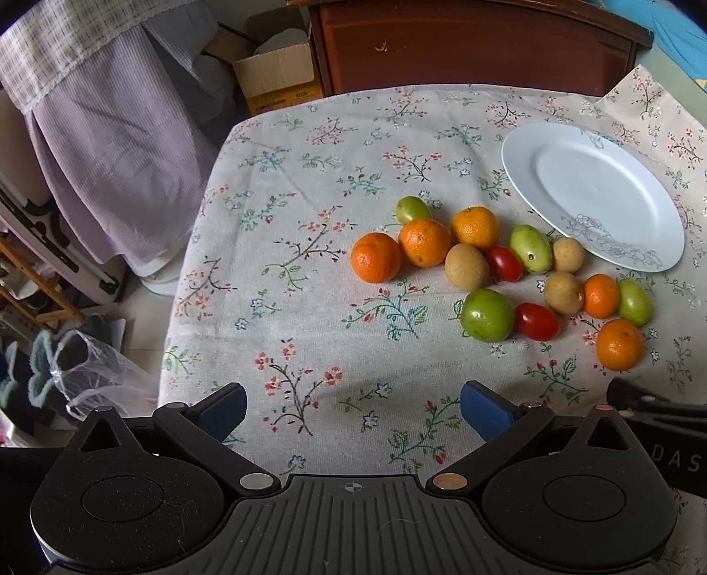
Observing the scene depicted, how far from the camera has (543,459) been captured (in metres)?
0.06

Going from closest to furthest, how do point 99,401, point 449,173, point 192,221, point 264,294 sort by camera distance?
1. point 264,294
2. point 449,173
3. point 99,401
4. point 192,221

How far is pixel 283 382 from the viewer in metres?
0.19

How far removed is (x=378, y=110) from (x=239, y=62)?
0.853 ft

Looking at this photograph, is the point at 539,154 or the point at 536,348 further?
the point at 539,154

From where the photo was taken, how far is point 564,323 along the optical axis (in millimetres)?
183

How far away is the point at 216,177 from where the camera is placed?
0.30m

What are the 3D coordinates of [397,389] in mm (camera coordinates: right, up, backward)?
(23, -46, -177)

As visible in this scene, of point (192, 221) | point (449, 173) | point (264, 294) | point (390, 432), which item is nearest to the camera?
point (390, 432)

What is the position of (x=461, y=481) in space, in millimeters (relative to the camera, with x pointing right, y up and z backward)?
(23, -37, -61)

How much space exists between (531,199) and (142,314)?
755mm

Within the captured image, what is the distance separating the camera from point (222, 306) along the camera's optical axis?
8.58 inches

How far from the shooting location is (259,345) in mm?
200

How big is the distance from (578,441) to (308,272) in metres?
0.19

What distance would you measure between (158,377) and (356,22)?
65.8cm

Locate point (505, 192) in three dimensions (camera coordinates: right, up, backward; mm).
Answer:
(128, 97, -248)

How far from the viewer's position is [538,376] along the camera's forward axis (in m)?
0.17

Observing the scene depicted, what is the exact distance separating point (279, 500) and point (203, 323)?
18.2 cm

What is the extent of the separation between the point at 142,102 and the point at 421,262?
454mm

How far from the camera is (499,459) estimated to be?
0.07m

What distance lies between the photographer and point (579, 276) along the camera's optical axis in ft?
0.63

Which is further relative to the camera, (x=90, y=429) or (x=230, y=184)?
(x=230, y=184)

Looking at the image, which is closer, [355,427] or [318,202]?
[355,427]
